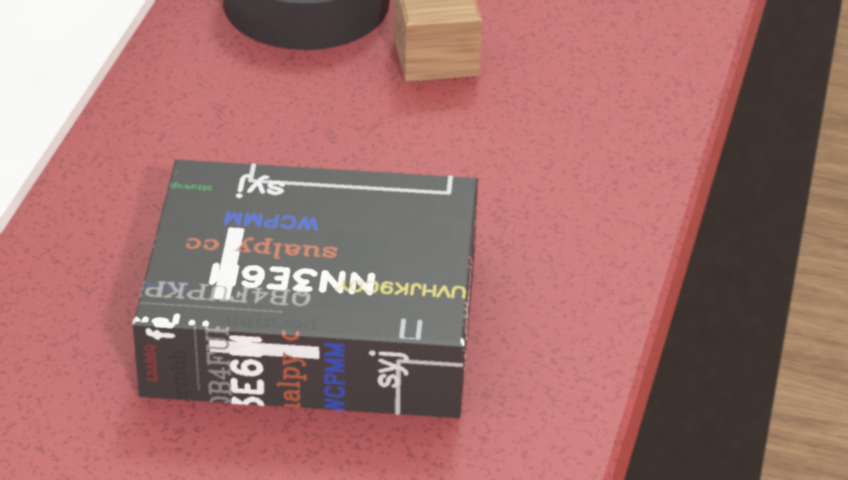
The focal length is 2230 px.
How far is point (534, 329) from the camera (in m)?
0.642
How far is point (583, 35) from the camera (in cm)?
75.4
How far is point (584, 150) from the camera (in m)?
0.706
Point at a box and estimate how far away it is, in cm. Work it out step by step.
Pixel: (309, 289)
Opposite edges: (145, 276), (470, 298)
Size in pixels = √((470 − 145)² + (298 − 276)²) = 326 px
Actual size ≈ 9.0 cm
Depth = focal length × actual size ÷ size in pixels = 2230 × 9.0 ÷ 326 = 61.6 cm
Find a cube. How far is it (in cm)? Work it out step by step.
Pixel: (438, 38)
Opposite edges: (395, 41), (480, 41)
Size in pixels = 480 − 395 = 85 px
Actual size ≈ 2.9 cm
Depth = focal length × actual size ÷ size in pixels = 2230 × 2.9 ÷ 85 = 76.1 cm
